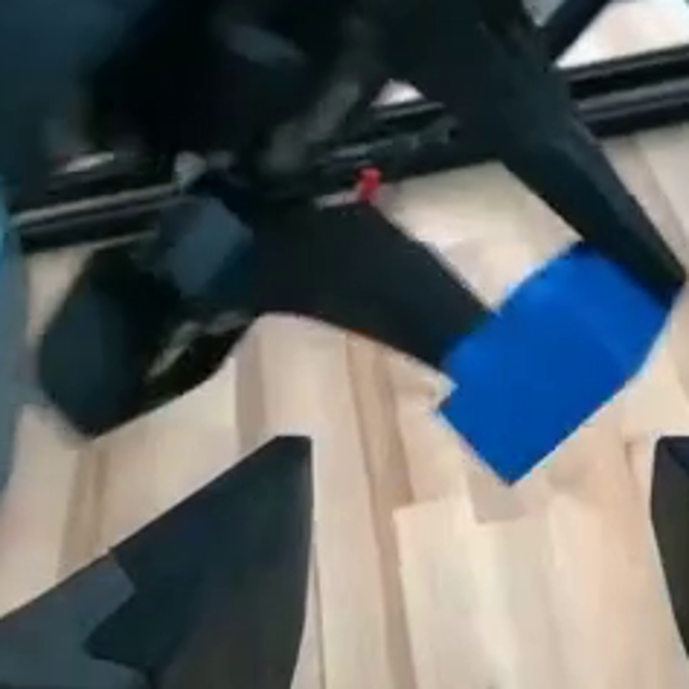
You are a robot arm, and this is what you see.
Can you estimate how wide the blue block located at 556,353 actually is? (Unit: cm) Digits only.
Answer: 2.3
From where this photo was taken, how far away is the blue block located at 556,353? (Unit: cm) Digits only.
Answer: 15.7
